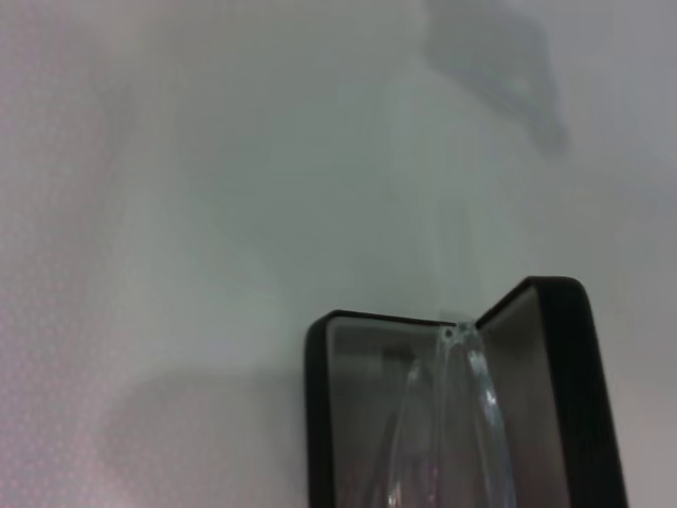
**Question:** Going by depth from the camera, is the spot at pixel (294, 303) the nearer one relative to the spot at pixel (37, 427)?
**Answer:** no

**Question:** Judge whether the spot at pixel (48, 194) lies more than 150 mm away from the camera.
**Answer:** yes

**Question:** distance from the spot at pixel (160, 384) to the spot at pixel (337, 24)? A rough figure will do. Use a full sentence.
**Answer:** The Euclidean distance from the spot at pixel (160, 384) to the spot at pixel (337, 24) measures 175 mm.

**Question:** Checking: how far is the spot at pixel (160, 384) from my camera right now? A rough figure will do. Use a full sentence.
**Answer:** As far as I can tell, the spot at pixel (160, 384) is 196 mm from the camera.

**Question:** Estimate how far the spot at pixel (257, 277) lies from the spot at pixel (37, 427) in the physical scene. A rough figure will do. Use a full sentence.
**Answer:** The vector from the spot at pixel (37, 427) to the spot at pixel (257, 277) has a length of 81 mm.

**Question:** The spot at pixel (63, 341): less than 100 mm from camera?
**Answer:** no

